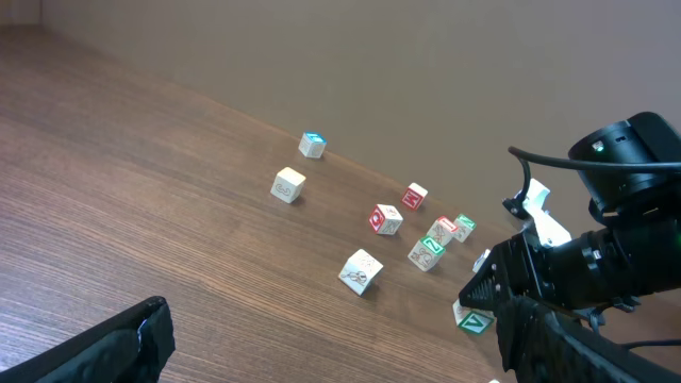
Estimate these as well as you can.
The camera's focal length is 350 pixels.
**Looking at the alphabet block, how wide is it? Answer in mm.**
34 mm

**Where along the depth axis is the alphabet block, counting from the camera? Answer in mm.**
431 mm

